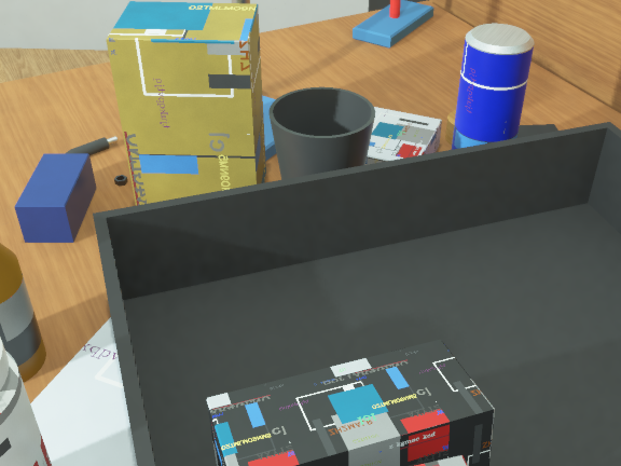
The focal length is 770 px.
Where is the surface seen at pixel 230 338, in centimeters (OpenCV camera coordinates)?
(-5.4, 7.1, 51.7)

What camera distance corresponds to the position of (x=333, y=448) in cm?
34.5

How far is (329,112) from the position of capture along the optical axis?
62.3cm

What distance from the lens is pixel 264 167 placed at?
0.67 m

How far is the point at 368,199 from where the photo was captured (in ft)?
1.85

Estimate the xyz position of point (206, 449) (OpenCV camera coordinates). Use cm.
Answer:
(-6.0, 12.5, 44.5)

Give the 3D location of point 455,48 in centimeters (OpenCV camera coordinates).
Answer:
(17.0, -21.7, 90.0)

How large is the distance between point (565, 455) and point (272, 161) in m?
0.38

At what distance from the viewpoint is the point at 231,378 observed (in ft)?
1.60

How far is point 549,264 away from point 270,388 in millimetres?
284

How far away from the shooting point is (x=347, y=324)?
0.53 m

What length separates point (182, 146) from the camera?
59.0 cm

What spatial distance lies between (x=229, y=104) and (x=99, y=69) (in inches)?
13.56

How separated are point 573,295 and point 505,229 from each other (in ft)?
0.28

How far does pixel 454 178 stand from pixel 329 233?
0.10 m

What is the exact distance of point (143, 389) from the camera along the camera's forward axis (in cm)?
48.1

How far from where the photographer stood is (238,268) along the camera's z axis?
564 mm
